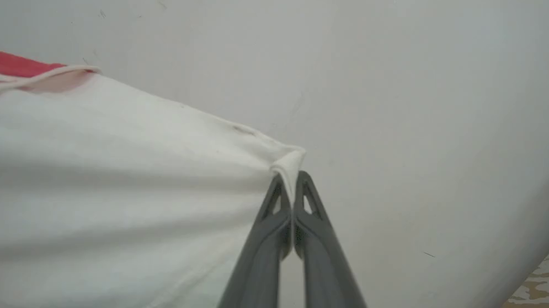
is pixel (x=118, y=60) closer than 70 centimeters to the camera yes
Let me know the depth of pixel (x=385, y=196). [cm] 58.1 centimeters
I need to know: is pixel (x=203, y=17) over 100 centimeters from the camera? no
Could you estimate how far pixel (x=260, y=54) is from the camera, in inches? 20.4 inches
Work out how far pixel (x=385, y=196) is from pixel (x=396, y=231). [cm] 9.1 centimeters
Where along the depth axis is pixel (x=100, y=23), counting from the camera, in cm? 50.5 centimeters
